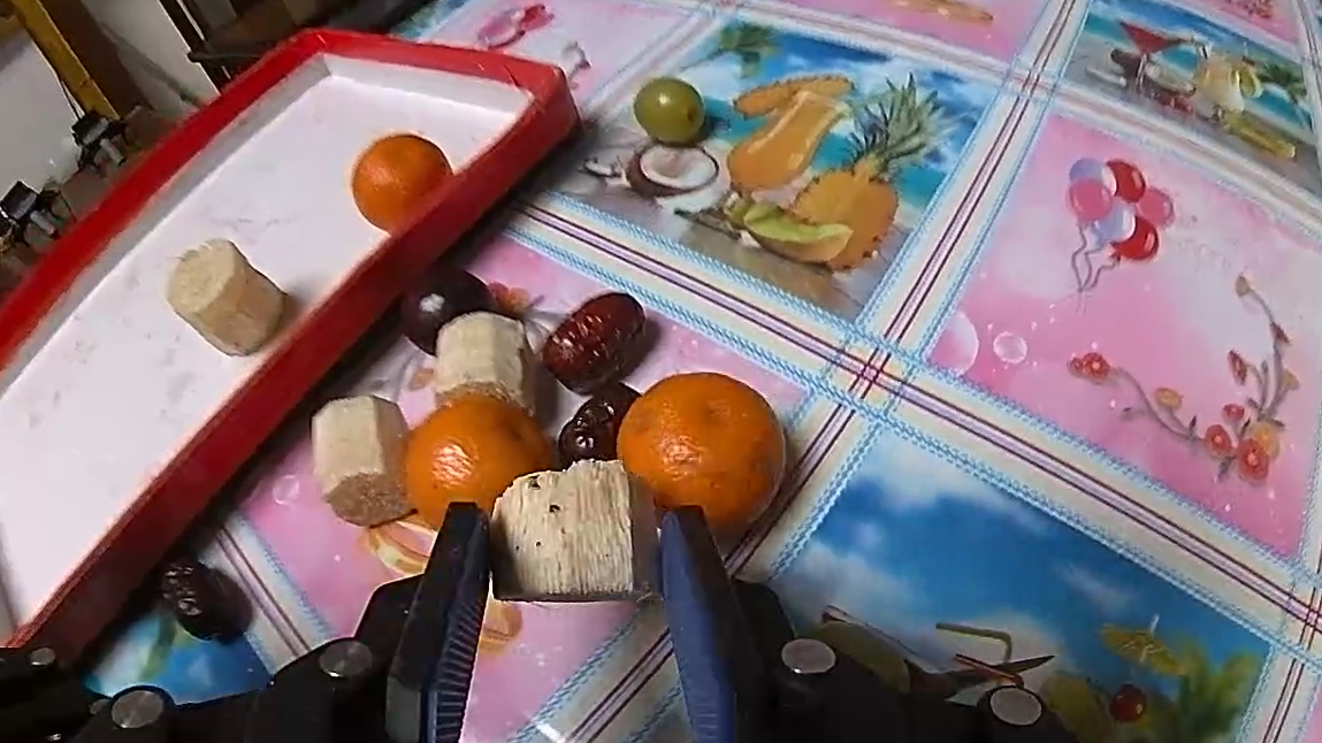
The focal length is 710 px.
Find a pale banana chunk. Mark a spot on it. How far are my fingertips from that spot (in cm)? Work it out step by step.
Where the fingertips would meet: pixel (576, 537), depth ≈ 12.9 cm
Pale banana chunk: pixel (356, 436), depth ≈ 17.5 cm
Ahead = object depth − fingertip depth = 17.5 − 12.9 = 4.6 cm
Right of the fingertips ≈ -5.6 cm
Down from the fingertips ≈ -1.2 cm
Distance = √(ahead² + right² + down²) = √(4.6² + (-5.6)² + (-1.2)²) = 7.3 cm
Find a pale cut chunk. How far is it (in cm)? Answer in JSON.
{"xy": [221, 296], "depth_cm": 21.2}
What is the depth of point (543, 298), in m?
0.22
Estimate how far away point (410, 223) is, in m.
0.21
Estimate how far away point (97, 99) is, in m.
1.57
